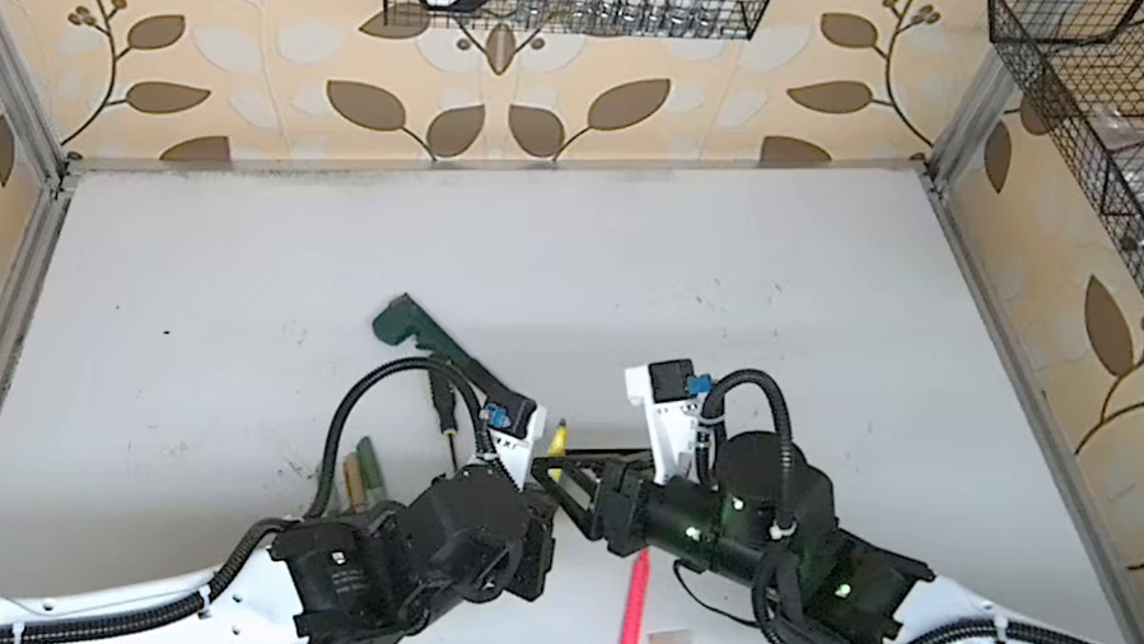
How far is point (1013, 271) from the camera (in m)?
1.15
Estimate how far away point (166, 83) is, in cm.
116.3
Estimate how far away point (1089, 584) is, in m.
0.88
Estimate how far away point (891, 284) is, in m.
1.11
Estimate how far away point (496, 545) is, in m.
0.57
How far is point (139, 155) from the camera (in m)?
1.26
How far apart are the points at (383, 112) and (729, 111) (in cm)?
44.1
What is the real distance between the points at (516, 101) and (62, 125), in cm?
59.3
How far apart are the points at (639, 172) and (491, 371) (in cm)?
36.9
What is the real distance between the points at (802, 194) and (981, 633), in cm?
75.9
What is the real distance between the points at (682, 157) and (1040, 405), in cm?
50.4
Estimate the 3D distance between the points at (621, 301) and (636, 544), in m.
0.43
